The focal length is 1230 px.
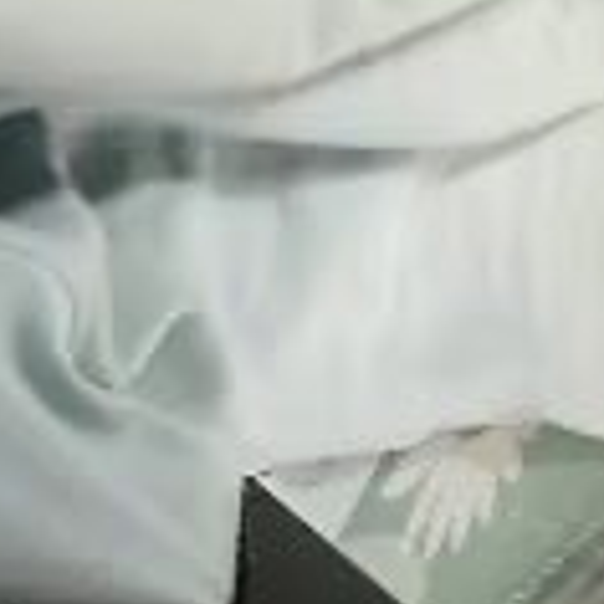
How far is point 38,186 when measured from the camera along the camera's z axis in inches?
8.50

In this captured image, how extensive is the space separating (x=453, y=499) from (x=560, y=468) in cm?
9.2

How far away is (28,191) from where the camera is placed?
21.4cm

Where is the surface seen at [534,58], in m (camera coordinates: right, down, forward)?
(0.068, -0.071, 0.366)

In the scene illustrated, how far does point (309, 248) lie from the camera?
0.976ft

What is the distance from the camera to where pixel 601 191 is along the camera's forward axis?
1.443 ft

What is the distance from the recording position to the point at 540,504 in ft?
1.577

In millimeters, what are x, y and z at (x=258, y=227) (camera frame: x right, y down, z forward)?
(-10, -17, 279)

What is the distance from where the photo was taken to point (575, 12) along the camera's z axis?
0.385 metres

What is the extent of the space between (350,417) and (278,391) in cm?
3.8

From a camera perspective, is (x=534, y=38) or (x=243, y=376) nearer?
(x=243, y=376)

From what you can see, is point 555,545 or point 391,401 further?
point 555,545

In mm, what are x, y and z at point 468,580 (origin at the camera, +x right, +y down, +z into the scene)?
(59, 100, 441)

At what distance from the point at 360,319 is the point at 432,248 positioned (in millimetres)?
38

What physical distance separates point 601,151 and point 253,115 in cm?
20.2

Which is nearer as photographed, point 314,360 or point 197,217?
point 197,217

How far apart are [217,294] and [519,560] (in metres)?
0.251

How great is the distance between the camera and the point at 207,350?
274 mm

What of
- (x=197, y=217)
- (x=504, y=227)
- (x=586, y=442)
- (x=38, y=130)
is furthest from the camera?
(x=586, y=442)

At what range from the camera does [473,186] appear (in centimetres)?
36.1

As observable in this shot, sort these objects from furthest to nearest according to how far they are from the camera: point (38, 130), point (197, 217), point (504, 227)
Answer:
point (504, 227), point (197, 217), point (38, 130)

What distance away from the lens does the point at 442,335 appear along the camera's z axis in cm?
36.6

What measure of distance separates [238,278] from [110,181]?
0.052 meters
